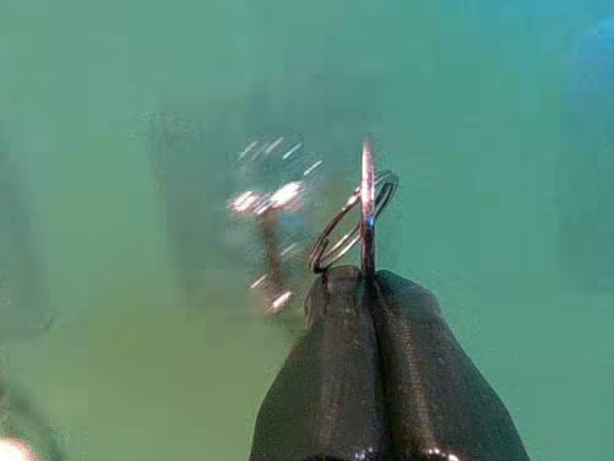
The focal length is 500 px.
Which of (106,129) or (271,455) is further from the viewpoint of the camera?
(106,129)

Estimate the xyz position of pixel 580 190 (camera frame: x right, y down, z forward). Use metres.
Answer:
(0.064, -0.009, 0.114)

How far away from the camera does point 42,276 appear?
0.143 m

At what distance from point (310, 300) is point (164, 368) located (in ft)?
0.215

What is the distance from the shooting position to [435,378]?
64 mm

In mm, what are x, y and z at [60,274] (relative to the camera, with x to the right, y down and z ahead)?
(-69, 12, 142)

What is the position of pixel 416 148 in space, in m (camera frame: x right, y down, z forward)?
(0.026, -0.019, 0.117)

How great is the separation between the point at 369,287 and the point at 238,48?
65mm

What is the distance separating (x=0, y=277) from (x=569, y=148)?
0.507 feet

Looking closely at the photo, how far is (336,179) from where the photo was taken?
121mm

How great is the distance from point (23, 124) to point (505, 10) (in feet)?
0.396

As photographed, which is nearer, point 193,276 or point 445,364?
point 445,364

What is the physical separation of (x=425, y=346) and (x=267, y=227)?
0.066m

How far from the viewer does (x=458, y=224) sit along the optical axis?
12.0 cm

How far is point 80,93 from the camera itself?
0.421 ft

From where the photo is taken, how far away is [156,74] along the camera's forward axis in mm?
124

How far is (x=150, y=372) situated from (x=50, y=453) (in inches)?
1.90

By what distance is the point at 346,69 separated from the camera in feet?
0.382

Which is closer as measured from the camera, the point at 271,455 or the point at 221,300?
the point at 271,455

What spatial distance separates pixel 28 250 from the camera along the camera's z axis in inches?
5.58

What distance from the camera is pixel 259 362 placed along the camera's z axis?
138 mm
